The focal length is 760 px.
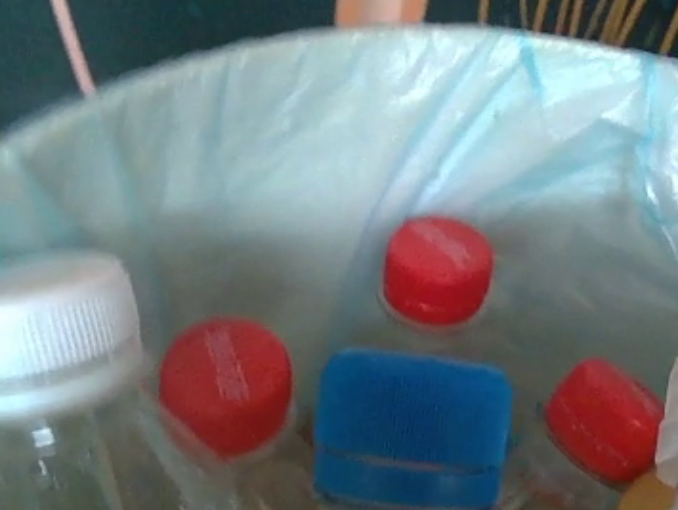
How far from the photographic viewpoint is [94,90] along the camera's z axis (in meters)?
0.369

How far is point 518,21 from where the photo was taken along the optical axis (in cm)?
38.0

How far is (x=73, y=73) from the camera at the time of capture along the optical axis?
1.181 ft

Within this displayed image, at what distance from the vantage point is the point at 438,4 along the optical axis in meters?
0.364

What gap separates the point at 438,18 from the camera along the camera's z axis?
1.218 ft

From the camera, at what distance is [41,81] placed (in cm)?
36.1
